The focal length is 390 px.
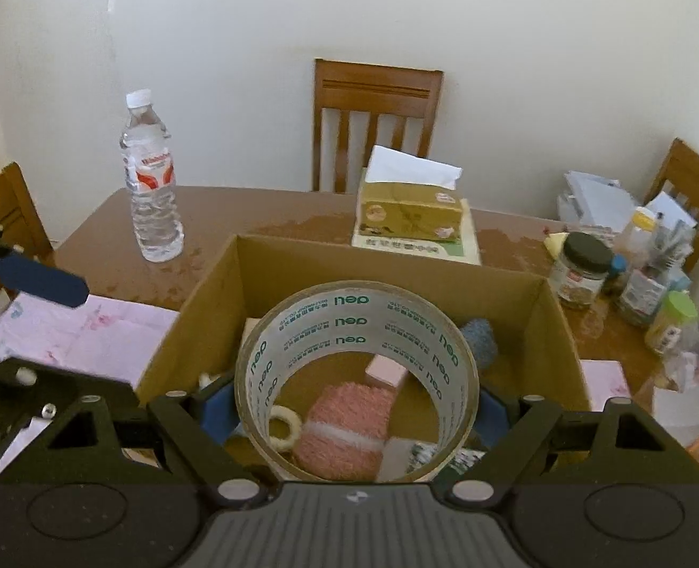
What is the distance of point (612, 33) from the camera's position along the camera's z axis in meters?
0.862

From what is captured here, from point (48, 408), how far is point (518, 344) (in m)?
0.383

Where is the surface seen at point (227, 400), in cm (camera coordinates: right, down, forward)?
(-3.7, 3.6, 11.4)

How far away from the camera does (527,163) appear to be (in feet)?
3.945

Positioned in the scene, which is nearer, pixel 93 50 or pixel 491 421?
pixel 491 421

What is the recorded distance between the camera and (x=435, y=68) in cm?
105.7

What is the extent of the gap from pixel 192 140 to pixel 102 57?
0.513 m

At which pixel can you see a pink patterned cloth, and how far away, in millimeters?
(77, 333), 367 millimeters

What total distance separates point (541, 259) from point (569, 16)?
932 mm

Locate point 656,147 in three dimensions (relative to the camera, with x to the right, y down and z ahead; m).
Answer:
(1.114, -0.498, 1.060)

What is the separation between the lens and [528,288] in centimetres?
33.3

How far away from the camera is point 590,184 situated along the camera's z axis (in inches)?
41.82

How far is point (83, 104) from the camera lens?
3.883 ft

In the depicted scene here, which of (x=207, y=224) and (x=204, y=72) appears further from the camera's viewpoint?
(x=204, y=72)

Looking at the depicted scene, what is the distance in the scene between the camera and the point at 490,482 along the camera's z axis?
5.8 centimetres

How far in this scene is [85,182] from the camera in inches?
55.47

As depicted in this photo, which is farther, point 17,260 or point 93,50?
point 93,50

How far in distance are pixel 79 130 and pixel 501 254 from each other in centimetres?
160.8
